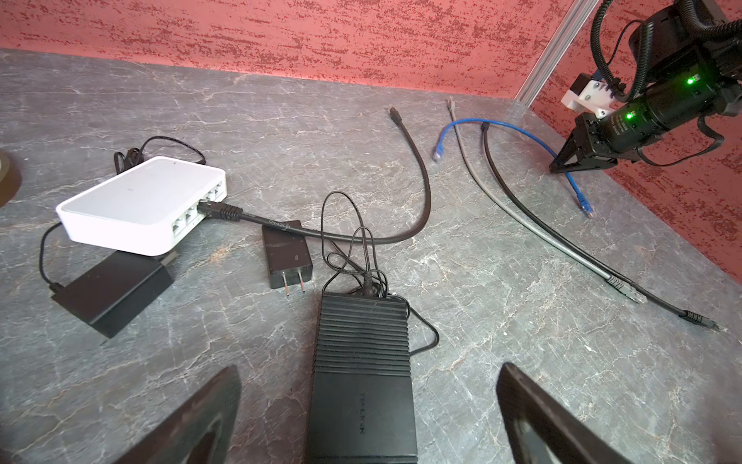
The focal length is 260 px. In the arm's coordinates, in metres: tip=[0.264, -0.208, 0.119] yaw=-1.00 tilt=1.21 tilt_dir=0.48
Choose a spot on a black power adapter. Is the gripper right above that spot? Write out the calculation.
Black power adapter: at (287, 250)
Spot straight below the gripper: (332, 421)
Error right in the image ≈ -0.047 m
Error up in the image ≈ 0.114 m
Image right, in the arm's axes = (cos(yaw), sin(yaw)) = (cos(-1.00), sin(-1.00)) = (0.540, -0.841)
Image up, in the arm's axes = (-sin(yaw), cos(yaw)) = (0.841, 0.540)
Move = error right × image right + error up × image up = -0.047 × (0.540, -0.841) + 0.114 × (0.841, 0.540) = (0.070, 0.101) m
Target = tip + move = (0.264, -0.208) + (0.070, 0.101) = (0.334, -0.107) m
Distance to move = √(0.070² + 0.101²) = 0.123 m
Lined up (within 0.02 m)? 0.123 ≥ 0.02, so no
